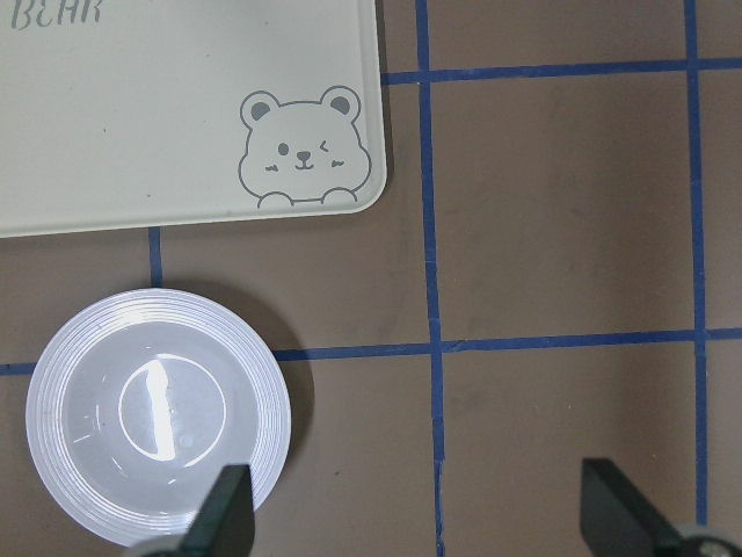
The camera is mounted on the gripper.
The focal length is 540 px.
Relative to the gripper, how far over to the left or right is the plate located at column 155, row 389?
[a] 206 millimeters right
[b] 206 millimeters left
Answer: b
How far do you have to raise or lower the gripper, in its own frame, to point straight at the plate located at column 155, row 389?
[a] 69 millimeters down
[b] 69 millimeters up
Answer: a
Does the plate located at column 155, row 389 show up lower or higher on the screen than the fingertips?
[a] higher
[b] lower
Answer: a
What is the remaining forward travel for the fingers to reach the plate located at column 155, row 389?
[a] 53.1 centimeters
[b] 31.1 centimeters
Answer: b
